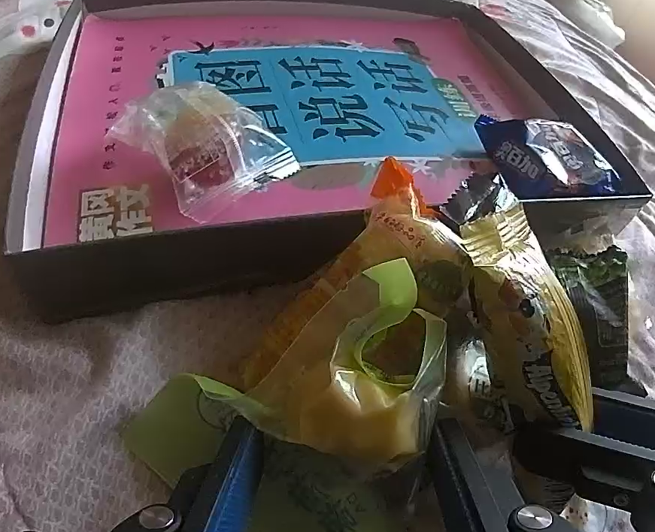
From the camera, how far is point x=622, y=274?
about 0.164 meters

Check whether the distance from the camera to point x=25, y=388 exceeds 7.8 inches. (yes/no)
no

